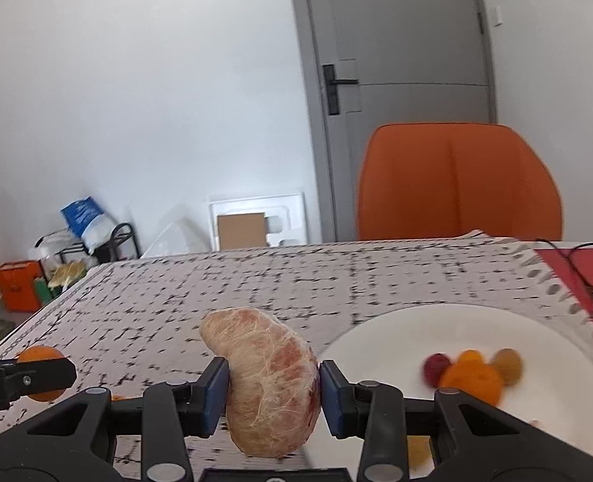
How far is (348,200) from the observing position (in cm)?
171.8

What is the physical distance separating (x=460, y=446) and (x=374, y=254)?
1.422 ft

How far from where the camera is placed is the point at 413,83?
1.506 meters

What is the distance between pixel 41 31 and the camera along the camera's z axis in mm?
1519

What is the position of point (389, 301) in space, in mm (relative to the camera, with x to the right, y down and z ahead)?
(94, 60, 363)

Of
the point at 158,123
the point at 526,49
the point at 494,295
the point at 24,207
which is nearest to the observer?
the point at 494,295

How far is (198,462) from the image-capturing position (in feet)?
0.667

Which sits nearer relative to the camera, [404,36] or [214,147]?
[404,36]

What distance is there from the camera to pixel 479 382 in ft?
0.636

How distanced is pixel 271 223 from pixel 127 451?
1592mm

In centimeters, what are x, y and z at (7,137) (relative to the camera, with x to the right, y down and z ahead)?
(-179.2, -71.3, 175.1)

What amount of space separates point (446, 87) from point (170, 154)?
135.2 cm

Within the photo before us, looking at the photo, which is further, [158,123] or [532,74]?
[158,123]

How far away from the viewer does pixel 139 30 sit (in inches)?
60.11

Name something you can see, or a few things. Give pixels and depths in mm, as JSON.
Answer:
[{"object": "red fruit", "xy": [437, 364], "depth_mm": 236}, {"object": "peeled pomelo segment", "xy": [265, 387], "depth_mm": 115}, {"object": "orange chair", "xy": [459, 183], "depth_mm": 755}, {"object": "white plate", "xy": [573, 417], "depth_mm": 166}]

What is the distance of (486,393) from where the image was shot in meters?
0.188

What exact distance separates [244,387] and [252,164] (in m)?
1.671

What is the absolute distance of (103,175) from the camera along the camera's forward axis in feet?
5.953
